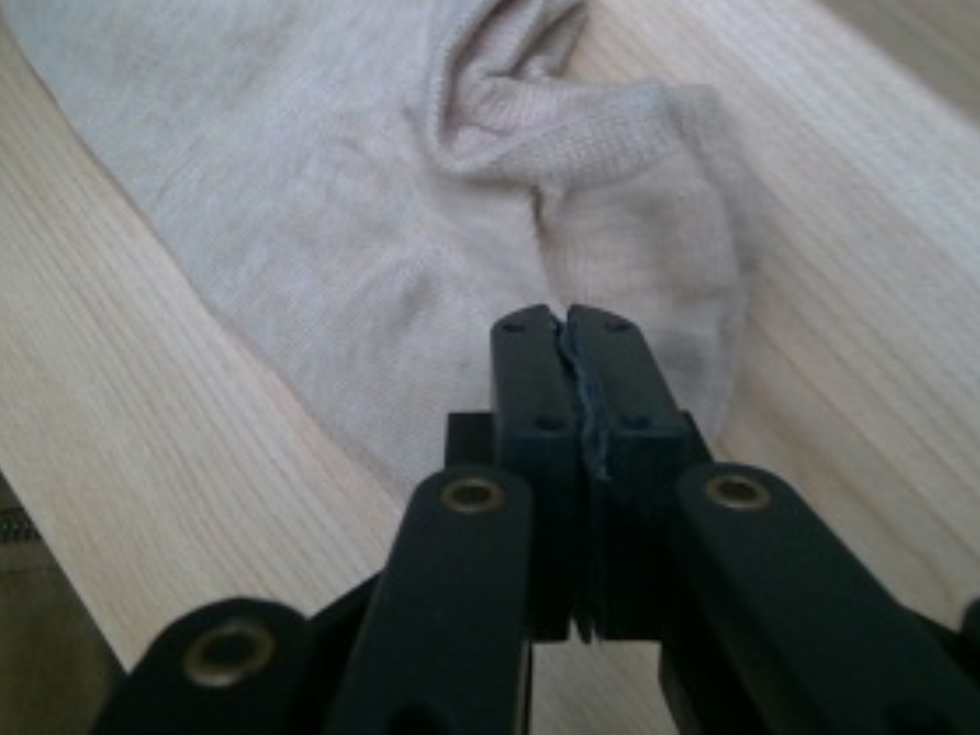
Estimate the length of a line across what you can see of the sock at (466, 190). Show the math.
Physical size ≈ 12.1 cm
Endpoints: (127, 190), (736, 190)
Size in the image = 736 − 127 = 609 px
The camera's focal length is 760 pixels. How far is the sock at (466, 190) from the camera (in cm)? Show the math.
Depth = focal length × physical size ÷ size in the image = 760 × 12.1 ÷ 609 = 15.1 cm
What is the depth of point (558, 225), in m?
0.134
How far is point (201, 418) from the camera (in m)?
0.146
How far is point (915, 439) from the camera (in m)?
0.119
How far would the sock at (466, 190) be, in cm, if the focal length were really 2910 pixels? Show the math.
Depth = focal length × physical size ÷ size in the image = 2910 × 12.1 ÷ 609 = 57.8 cm
